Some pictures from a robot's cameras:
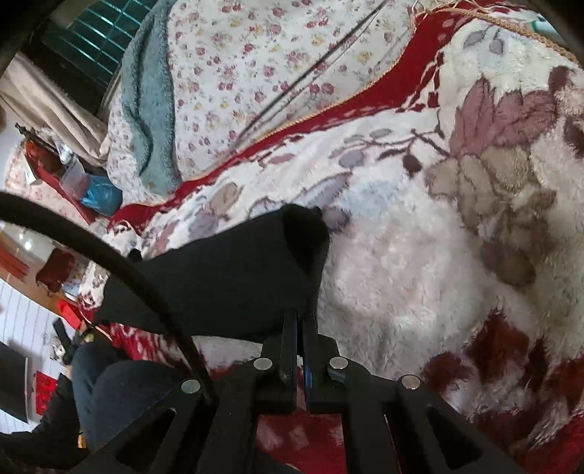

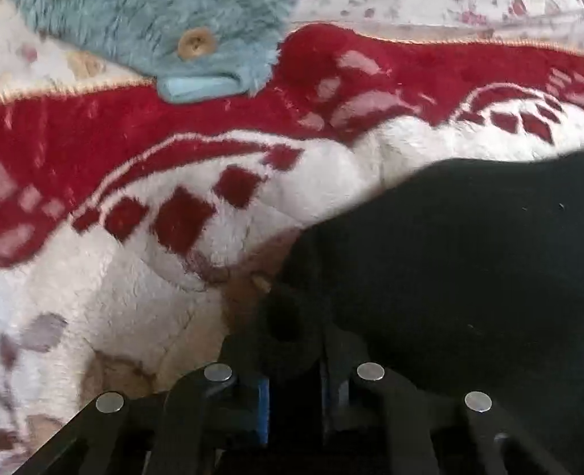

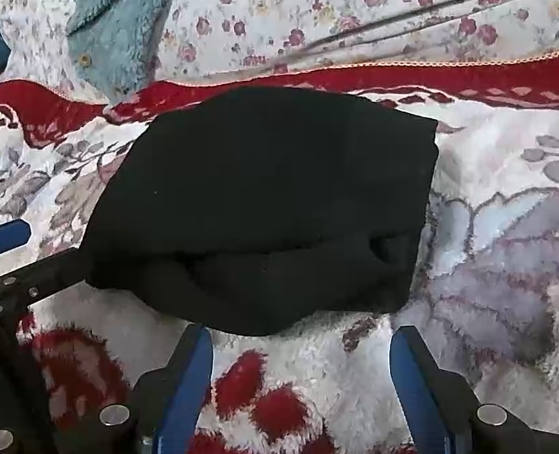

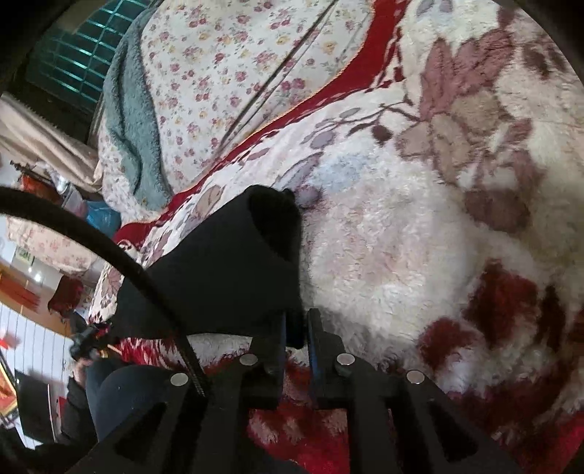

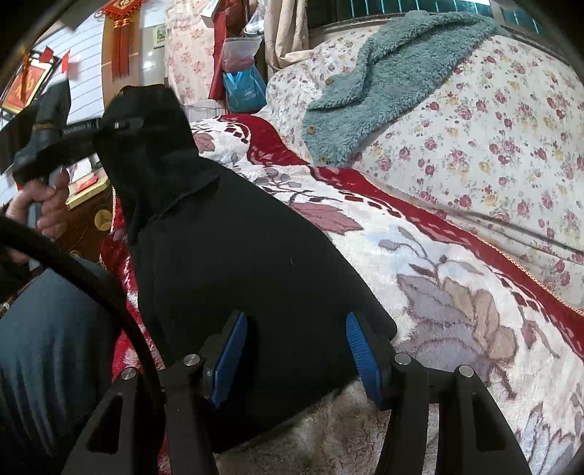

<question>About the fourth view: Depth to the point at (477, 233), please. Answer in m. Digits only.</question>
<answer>0.078</answer>
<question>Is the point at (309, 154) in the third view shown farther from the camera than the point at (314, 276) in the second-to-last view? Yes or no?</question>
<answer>Yes.</answer>
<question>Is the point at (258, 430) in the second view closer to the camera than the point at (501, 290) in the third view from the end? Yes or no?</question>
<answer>Yes.</answer>
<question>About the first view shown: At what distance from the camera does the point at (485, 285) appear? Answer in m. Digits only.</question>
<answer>0.087</answer>
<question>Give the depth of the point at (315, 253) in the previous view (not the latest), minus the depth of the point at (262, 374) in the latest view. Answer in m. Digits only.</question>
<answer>0.037</answer>
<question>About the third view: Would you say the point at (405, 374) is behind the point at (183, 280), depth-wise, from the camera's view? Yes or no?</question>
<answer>No.</answer>
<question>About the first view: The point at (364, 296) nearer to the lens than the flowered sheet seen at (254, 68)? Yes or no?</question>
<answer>Yes.</answer>
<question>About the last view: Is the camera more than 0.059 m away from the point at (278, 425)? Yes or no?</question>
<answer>Yes.</answer>
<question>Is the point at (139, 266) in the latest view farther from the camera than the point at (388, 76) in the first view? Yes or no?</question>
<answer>No.</answer>
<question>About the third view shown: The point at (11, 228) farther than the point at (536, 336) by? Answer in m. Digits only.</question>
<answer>0.074</answer>
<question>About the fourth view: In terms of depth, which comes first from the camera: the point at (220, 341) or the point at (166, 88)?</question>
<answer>point at (220, 341)</answer>
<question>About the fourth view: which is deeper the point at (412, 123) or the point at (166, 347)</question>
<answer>point at (166, 347)</answer>
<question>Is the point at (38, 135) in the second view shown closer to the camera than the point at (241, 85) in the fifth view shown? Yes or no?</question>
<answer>Yes.</answer>
